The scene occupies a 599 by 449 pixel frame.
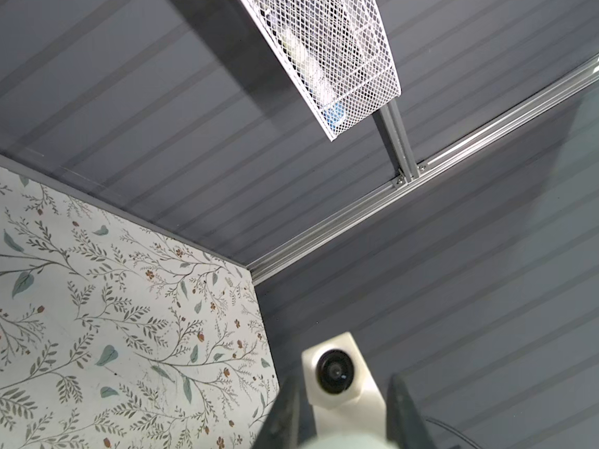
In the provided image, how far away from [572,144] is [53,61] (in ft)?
2.896

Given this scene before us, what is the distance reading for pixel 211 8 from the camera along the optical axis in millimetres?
407

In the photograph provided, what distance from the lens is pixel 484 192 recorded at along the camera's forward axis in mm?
722

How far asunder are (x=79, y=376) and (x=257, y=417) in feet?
1.067

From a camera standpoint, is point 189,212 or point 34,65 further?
point 189,212

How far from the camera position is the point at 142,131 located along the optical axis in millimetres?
517

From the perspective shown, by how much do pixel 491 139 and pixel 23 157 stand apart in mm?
833

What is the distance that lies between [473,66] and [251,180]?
1.490 feet

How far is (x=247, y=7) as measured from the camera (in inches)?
11.30

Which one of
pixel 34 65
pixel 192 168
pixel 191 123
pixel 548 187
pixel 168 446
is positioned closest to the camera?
pixel 34 65

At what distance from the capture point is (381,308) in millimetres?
753

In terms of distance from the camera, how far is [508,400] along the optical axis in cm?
59.4

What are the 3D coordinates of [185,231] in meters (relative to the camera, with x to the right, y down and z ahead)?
(-0.220, 0.009, 0.731)

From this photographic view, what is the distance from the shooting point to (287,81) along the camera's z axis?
1.685 ft

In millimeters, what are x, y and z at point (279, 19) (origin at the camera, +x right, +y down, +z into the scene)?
(-18, -181, 322)

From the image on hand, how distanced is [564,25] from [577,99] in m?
0.190

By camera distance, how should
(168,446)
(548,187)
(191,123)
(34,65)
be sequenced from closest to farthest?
(34,65), (168,446), (191,123), (548,187)

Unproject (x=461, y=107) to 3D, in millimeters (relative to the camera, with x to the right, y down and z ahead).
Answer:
(333, -225, 667)

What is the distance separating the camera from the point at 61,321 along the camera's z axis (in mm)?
432

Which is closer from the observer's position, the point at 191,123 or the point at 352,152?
the point at 191,123

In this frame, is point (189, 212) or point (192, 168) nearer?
point (192, 168)

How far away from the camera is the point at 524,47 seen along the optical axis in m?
0.587

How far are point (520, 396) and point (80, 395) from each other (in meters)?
0.646
